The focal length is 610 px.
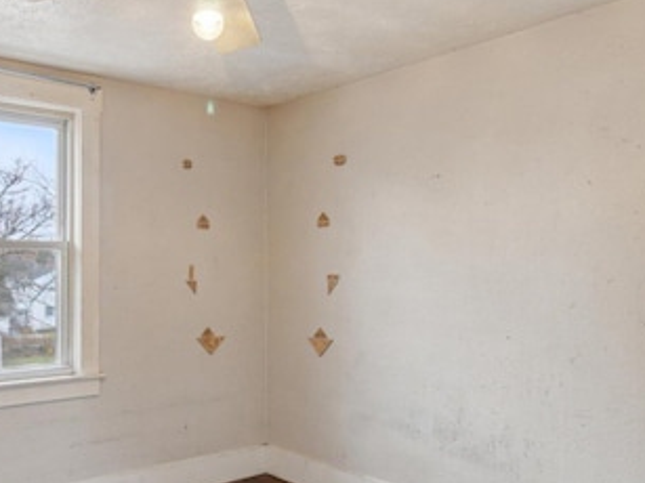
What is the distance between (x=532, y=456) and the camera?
2.90 meters

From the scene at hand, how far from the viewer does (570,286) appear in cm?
287

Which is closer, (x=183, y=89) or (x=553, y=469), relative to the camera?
(x=553, y=469)

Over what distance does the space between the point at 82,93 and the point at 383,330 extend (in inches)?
83.7

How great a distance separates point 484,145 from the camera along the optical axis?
319cm

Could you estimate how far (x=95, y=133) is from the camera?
329cm

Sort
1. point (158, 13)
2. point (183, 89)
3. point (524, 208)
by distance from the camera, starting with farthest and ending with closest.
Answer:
point (183, 89), point (524, 208), point (158, 13)

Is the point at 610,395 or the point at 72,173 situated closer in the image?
the point at 610,395

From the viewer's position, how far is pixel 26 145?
3.10 meters

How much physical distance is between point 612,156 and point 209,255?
2189 millimetres

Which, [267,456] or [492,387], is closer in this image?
[492,387]

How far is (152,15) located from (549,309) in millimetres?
2150

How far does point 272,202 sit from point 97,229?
1298 millimetres

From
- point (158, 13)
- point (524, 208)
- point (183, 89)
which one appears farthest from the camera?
point (183, 89)

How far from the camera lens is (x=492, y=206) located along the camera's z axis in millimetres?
3142

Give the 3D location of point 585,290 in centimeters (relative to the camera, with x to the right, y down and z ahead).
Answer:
(107, 23, 283)

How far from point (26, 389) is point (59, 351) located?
0.31 meters

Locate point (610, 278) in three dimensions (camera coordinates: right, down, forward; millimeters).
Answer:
(1143, 169, 2774)

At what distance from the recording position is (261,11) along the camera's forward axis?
265cm

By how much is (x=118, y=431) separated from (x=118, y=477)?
0.27m

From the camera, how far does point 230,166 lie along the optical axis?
13.2 ft

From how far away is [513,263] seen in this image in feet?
10.0

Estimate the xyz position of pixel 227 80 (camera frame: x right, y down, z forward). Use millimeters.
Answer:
(-570, -921, 3581)
